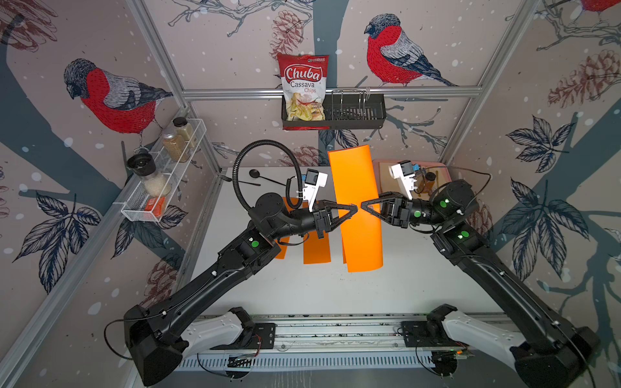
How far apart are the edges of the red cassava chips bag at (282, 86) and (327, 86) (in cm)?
16.5
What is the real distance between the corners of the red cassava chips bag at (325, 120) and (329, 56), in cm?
21.9
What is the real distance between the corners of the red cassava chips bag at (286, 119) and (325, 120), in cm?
15.1
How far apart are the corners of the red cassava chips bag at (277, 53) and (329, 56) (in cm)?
18.5
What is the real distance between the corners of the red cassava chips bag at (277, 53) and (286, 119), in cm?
23.1
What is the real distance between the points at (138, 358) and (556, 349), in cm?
70.0
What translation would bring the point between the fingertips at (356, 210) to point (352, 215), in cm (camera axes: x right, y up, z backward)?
-0.9, -1.3, -0.3
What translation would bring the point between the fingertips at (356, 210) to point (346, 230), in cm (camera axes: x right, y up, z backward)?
-2.2, -4.8, -1.1
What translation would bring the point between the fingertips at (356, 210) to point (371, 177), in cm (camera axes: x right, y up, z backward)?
3.2, 7.6, 1.8
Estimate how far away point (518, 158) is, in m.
0.795
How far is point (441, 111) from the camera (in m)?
1.067
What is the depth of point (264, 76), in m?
0.928
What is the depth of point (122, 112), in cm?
70.4
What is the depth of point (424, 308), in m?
0.822
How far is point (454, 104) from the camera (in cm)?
103.1
